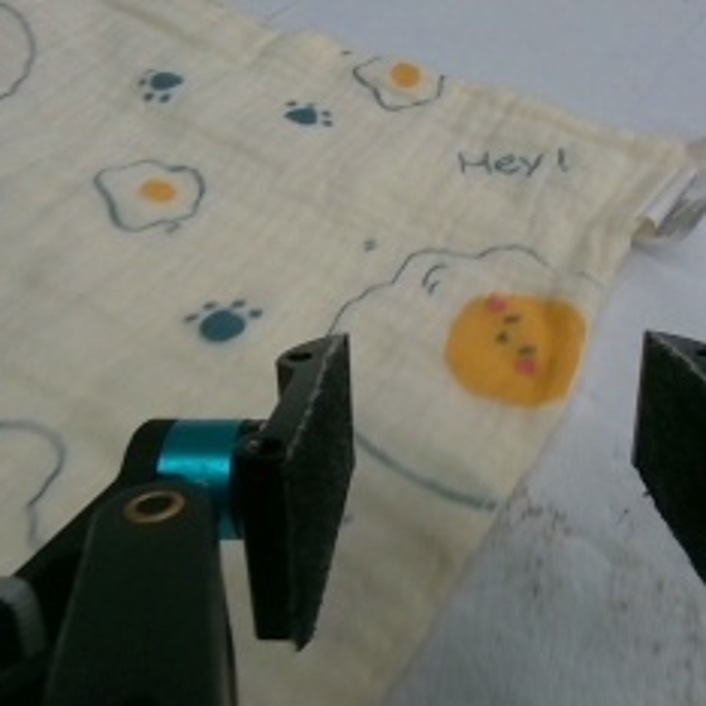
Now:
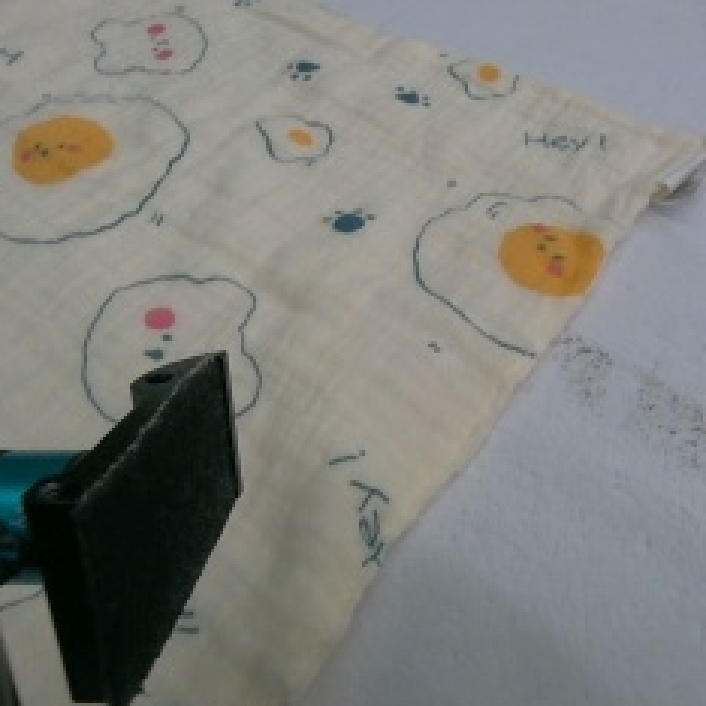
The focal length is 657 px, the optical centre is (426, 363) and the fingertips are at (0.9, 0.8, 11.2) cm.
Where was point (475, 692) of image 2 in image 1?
out of view
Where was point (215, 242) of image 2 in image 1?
[11, 366]
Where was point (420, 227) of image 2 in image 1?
[331, 319]
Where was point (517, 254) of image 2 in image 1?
[469, 349]
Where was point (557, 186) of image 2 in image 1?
[511, 230]
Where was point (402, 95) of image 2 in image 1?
[295, 112]
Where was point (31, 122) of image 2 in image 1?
out of view
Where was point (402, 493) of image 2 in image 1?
out of view
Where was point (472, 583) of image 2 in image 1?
out of view
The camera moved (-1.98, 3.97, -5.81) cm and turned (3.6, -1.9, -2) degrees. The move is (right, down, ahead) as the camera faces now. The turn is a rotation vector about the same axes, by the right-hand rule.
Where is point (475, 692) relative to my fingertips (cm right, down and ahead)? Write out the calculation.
Same point in image 1: out of view, so can't triangulate
Estimated depth ≈ 13.1 cm
Right of the camera = (x − centre x) × depth ÷ focal length = (475 − 426) × 13.1 ÷ 657 = 1.0 cm
Down from the camera = (y − centre y) × depth ÷ focal length = (692 − 363) × 13.1 ÷ 657 = 6.6 cm
From the fingertips = (right, down, depth) − fingertips = (1.0, 6.6, 13.1) − (0.9, 0.8, 11.2) = (0.1, 5.8, 1.9) cm
Between the fingers? no
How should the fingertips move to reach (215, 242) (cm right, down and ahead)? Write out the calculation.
Same point in image 1: (11, 366)
Lens distortion: small
With the camera's turn undone = (11, 366) rotated by (-3.6, 1.9, 2) degrees = (40, 393)
Parallax in x = 40 − 215 = -175 px
Pixels from centre = 40 − 426 = -386 px
Depth = (focal length × move right − pixels from centre × move ahead) ÷ parallax = (657 × (-1.98) − (-386) × (-5.81)) ÷ (-175) = (-1300.86 − 2242.66) ÷ (-175) = -3543.52 ÷ (-175) = 20.2 cm
Right of the camera = (x − centre x) × depth ÷ focal length = (215 − 426) × 20.2 ÷ 657 = -6.5 cm
Down from the camera = (y − centre y) × depth ÷ focal length = (242 − 363) × 20.2 ÷ 657 = -3.7 cm
From the fingertips = (right, down, depth) − fingertips = (-6.5, -3.7, 20.2) − (0.9, 0.8, 11.2) = (-7.4, -4.5, 9.0) cm
Between the fingers? no
